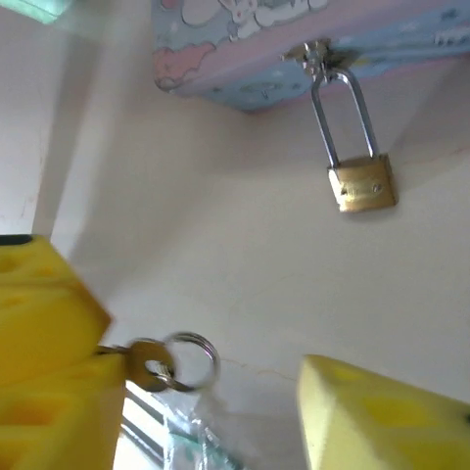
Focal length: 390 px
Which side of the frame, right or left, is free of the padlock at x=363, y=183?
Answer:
Left
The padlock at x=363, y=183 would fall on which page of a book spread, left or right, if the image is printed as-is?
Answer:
Right
